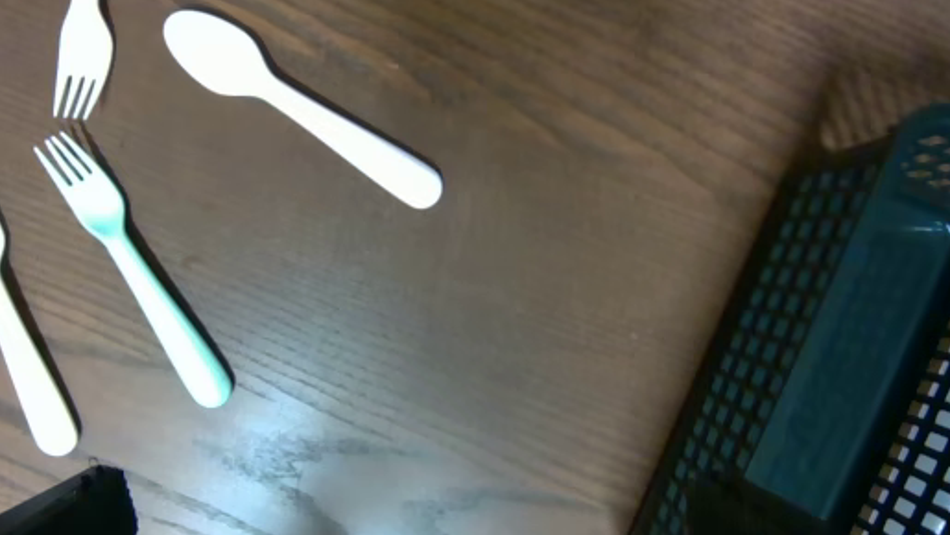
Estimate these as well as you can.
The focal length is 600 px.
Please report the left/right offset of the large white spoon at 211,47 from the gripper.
Approximately 0.097 meters left.
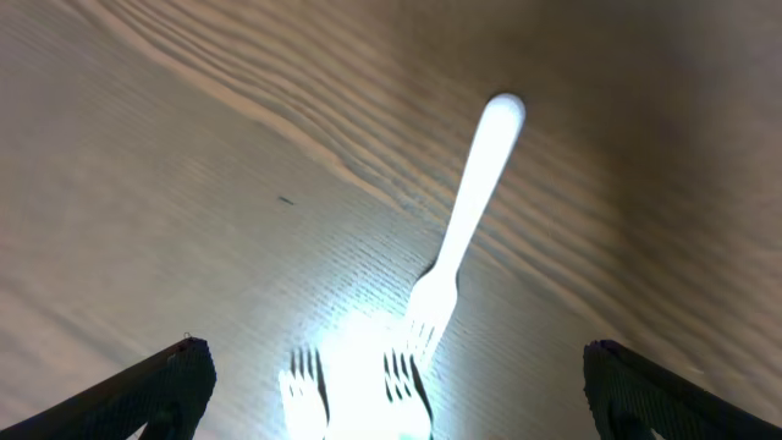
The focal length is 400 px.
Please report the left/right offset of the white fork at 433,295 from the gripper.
Approximately 0.024 meters right.
